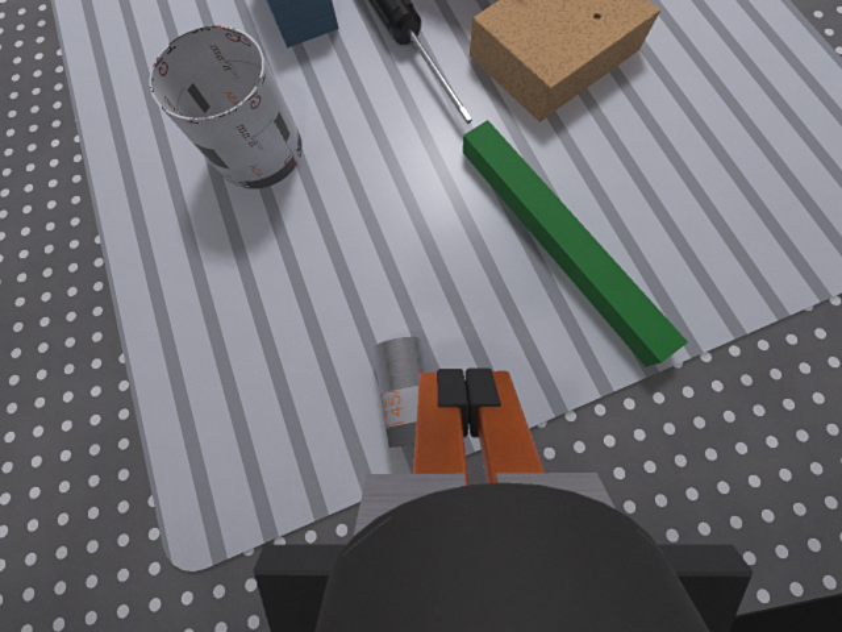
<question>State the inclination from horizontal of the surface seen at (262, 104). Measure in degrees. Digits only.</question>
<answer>90</answer>
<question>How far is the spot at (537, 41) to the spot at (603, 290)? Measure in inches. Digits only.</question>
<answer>6</answer>
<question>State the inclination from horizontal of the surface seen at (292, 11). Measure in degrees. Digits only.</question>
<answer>90</answer>
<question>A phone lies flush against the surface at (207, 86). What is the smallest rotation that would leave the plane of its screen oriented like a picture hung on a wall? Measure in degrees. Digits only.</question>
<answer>0</answer>
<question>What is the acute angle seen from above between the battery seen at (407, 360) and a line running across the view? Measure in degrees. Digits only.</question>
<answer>79</answer>
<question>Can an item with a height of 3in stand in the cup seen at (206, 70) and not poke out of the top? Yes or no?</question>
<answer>no</answer>
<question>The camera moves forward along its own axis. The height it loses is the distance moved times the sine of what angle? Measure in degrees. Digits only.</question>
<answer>75</answer>
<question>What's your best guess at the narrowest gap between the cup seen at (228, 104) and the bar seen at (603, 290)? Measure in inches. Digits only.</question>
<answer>4</answer>
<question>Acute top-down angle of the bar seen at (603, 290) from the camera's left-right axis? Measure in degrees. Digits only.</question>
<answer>55</answer>
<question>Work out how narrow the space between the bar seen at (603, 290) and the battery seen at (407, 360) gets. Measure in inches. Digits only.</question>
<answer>4</answer>
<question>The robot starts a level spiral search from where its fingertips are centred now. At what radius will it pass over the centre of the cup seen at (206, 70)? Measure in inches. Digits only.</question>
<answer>8</answer>
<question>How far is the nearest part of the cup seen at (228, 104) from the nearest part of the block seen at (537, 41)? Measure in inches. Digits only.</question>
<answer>5</answer>
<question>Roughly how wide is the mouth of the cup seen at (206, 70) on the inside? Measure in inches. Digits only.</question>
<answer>2</answer>
